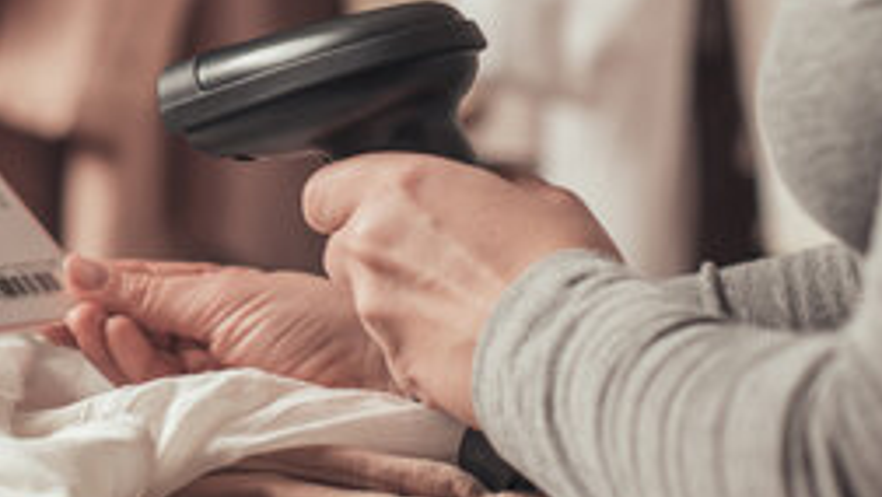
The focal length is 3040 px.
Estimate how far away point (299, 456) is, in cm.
98.1
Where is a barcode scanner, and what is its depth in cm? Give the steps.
Location: (341, 110)
Edge pixels: (274, 33), (530, 491)
Size in pixels = √((530 - 274)² + (491 - 33)²) = 525 px
Actual size ≈ 17.5 cm
Depth = focal length × actual size / size in pixels = 3040 × 17.5 / 525 = 101.3 cm
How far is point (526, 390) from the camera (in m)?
0.903
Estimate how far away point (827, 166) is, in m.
0.891
